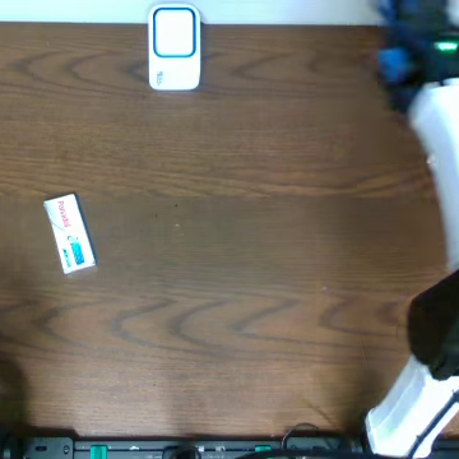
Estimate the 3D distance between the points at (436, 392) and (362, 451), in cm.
19.6
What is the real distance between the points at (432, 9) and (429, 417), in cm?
40.3
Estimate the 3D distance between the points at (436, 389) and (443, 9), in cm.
36.4
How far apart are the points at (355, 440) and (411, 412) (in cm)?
14.4
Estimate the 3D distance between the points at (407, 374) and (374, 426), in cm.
12.1
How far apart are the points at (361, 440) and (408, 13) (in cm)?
48.9
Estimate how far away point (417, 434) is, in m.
0.614
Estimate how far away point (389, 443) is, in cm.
64.2
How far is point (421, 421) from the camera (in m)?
0.591
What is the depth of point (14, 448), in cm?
72.2
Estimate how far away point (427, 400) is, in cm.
55.9
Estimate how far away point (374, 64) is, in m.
0.621
